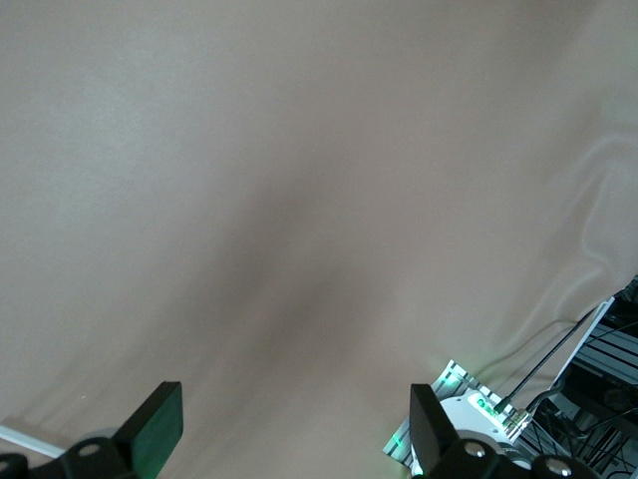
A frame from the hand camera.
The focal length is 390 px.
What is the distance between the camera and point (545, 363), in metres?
roughly 0.744 metres
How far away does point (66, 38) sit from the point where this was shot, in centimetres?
roughly 39.5 centimetres
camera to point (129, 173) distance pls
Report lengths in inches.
roughly 17.2 inches
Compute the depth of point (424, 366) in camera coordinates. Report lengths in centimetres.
roughly 64.4 centimetres
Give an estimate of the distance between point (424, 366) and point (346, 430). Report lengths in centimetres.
roughly 16.4 centimetres
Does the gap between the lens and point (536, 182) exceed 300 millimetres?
yes
